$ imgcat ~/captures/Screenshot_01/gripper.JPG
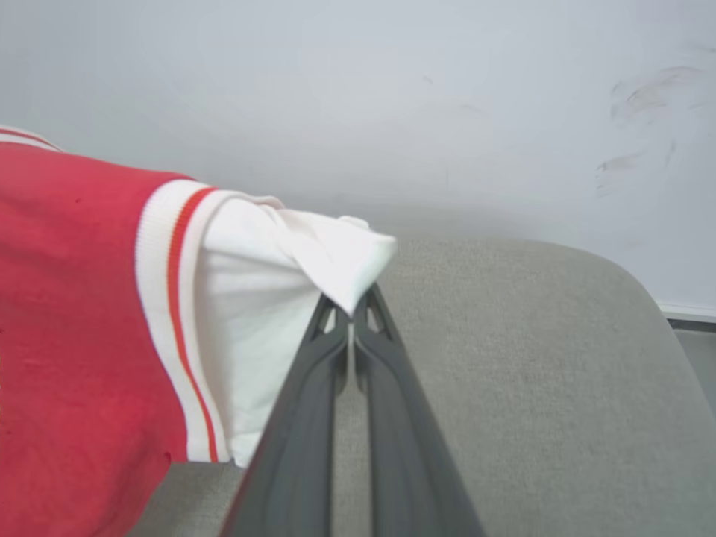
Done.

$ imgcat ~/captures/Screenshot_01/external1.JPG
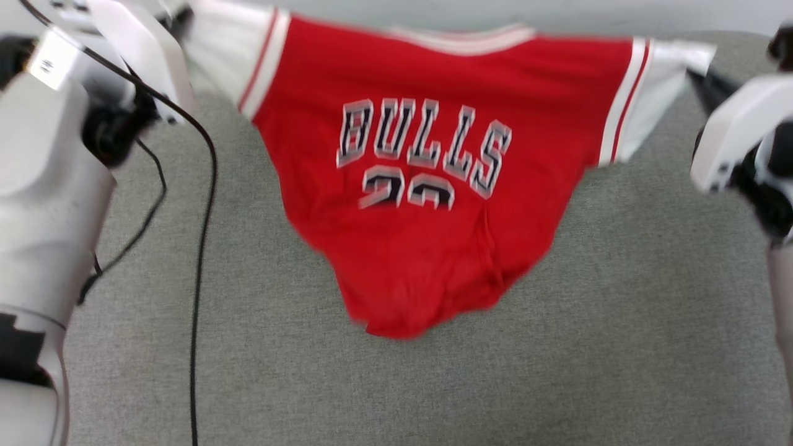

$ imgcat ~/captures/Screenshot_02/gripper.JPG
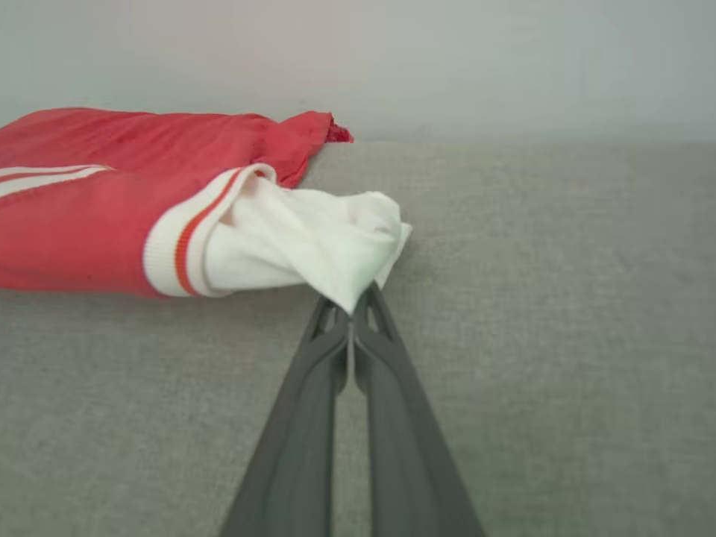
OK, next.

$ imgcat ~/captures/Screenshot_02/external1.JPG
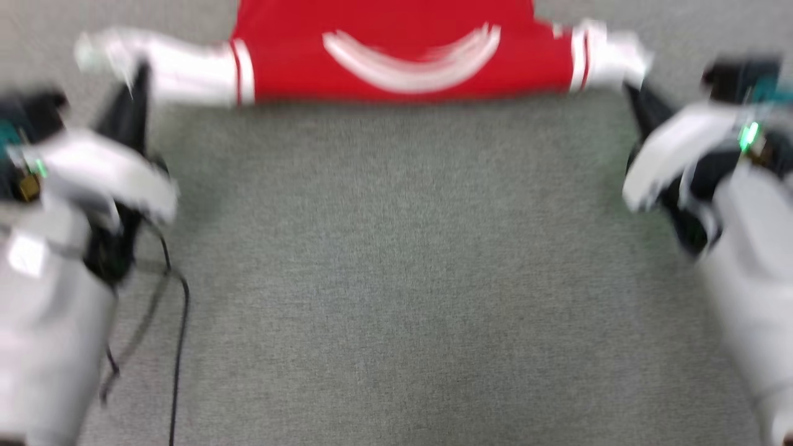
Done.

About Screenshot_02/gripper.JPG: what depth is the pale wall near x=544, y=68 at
0.339 metres

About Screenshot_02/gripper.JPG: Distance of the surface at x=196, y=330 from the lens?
0.163 metres

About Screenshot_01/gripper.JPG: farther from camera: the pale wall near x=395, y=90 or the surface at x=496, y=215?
the surface at x=496, y=215

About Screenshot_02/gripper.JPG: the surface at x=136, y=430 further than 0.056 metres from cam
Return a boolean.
true

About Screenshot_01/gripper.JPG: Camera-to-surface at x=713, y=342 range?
0.633 metres

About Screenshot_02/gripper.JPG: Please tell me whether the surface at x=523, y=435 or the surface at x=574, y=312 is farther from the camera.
the surface at x=574, y=312

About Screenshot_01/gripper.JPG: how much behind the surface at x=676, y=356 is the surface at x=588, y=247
0.245 metres

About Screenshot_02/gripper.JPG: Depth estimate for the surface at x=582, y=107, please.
0.366 metres

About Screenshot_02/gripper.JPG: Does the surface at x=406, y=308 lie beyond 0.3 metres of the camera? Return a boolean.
false

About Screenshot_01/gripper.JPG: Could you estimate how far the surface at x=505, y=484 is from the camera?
0.241 metres

